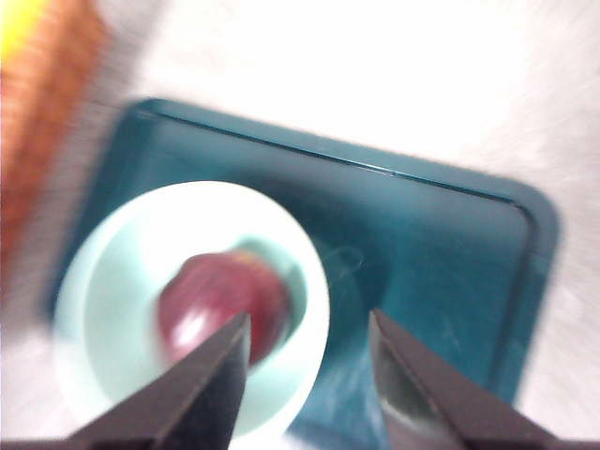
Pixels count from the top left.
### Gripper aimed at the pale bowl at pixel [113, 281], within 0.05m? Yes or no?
no

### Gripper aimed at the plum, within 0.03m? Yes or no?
no

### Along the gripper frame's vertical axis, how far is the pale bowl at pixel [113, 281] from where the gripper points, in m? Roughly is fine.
down: 0.03m

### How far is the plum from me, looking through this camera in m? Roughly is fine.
0.18m

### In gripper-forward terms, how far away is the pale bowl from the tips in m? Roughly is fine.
0.08m

